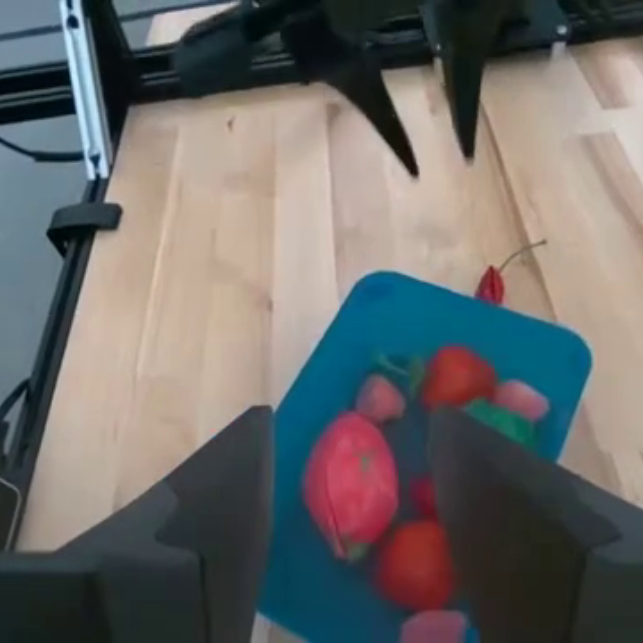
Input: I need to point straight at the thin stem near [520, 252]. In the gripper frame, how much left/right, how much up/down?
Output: The alignment correction needed for the thin stem near [520, 252] in the gripper's frame is 13.9 centimeters right and 3.9 centimeters down.
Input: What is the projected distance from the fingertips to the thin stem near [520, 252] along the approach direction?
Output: About 30.1 centimeters along the axis.
